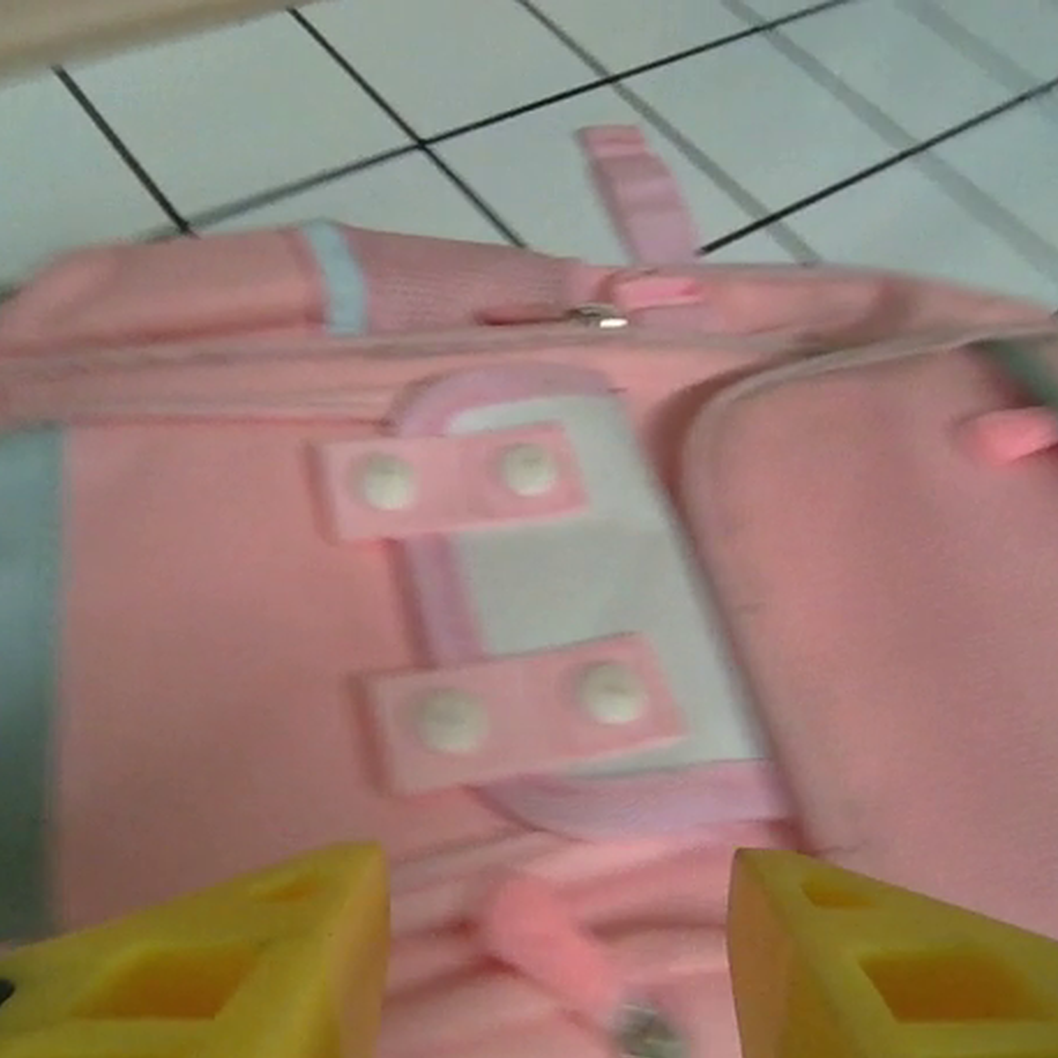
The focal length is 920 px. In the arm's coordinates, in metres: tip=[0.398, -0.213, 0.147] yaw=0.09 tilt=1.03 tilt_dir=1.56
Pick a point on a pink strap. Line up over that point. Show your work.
Pink strap: at (636, 185)
Where the gripper would land: (454, 1021)
Gap right in the picture ≈ 0.055 m
Gap up in the picture ≈ 0.299 m
Picture right, in the arm's axes = (cos(yaw), sin(yaw)) = (cos(0.09), sin(0.09)) = (0.996, 0.090)
Picture up, in the arm's axes = (-sin(yaw), cos(yaw)) = (-0.090, 0.996)
Move = gap right * picture right + gap up * picture up = 0.055 * (0.996, 0.090) + 0.299 * (-0.090, 0.996) = (0.028, 0.303) m
Target = tip + move = (0.398, -0.213) + (0.028, 0.303) = (0.426, 0.090) m
Length of the move = sqrt(0.028^2 + 0.303^2) = 0.304 m
Lined up already (within 0.02 m)? 0.304 >= 0.02, so no
